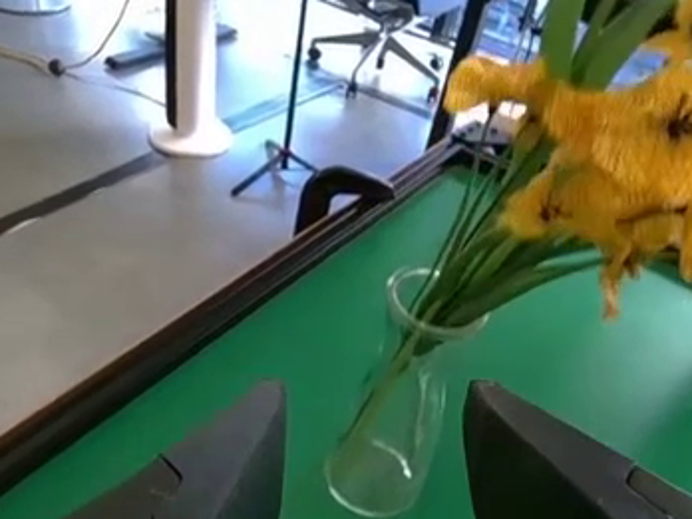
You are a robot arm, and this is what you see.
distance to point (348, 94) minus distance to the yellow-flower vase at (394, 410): 2.73 m.
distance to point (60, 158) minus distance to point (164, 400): 1.88 m.
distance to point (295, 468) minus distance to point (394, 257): -0.18 m.
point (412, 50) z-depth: 3.28 m.
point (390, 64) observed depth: 3.36 m.
